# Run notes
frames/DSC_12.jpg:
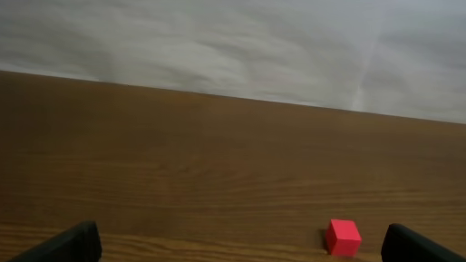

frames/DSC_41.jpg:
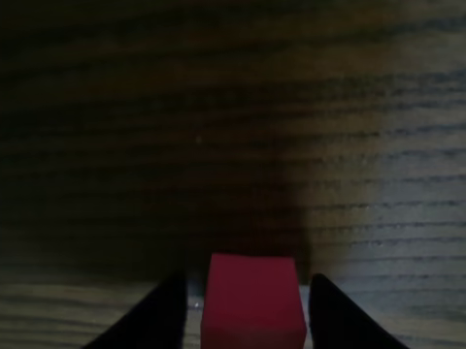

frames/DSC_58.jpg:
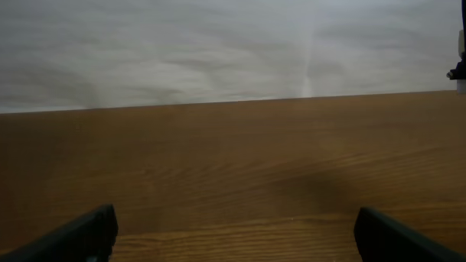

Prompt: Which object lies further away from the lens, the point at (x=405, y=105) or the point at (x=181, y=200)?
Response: the point at (x=405, y=105)

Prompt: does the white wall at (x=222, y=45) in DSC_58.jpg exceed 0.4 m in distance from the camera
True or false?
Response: true

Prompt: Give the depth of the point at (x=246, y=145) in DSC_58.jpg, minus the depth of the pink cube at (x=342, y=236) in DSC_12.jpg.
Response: 0.171 m

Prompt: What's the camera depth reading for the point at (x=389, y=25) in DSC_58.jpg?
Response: 0.598 m

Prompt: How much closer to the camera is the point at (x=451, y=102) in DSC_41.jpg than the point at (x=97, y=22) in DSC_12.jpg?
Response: 0.503 m

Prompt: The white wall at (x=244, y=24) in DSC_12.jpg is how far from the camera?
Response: 0.573 m

